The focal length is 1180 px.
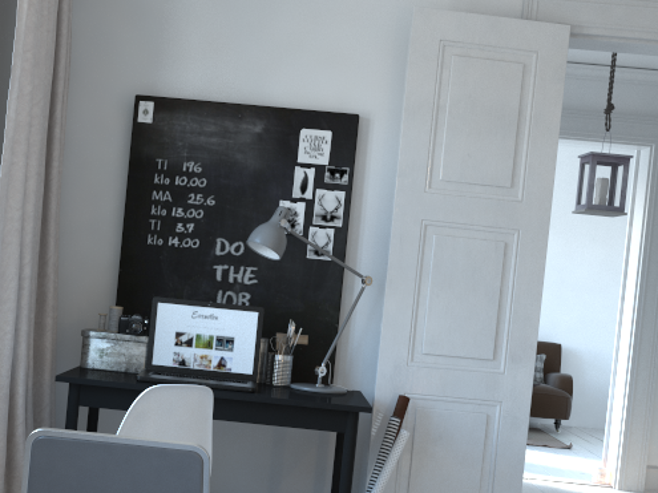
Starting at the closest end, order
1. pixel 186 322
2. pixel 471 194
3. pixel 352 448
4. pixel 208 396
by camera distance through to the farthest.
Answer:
1. pixel 208 396
2. pixel 352 448
3. pixel 186 322
4. pixel 471 194

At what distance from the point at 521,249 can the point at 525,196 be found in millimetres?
220

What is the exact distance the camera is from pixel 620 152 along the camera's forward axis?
481 inches

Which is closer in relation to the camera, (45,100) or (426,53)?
(45,100)

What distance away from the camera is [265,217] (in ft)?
16.4

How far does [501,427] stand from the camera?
496 cm

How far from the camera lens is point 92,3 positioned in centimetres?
504

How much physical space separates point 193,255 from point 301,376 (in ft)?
2.25

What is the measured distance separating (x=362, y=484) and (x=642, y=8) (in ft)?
7.56

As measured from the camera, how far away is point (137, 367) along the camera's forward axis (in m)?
4.64

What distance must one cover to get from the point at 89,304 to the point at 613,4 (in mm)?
2530

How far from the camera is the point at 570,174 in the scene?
12188mm

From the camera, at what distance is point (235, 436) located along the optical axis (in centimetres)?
501

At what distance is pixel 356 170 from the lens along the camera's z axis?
5063 millimetres

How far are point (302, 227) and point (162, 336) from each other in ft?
2.58

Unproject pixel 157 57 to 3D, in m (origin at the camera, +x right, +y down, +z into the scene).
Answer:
(-0.73, -0.81, 5.04)

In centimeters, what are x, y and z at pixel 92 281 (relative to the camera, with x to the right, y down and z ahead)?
(-102, 15, 500)

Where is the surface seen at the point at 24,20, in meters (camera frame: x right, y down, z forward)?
(-1.08, -0.80, 4.14)

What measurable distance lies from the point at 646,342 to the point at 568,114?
1.61 meters

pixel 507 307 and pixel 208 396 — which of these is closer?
pixel 208 396

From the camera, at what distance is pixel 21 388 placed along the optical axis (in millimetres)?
4281

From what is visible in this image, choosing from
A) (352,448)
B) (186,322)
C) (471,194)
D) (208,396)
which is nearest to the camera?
(208,396)
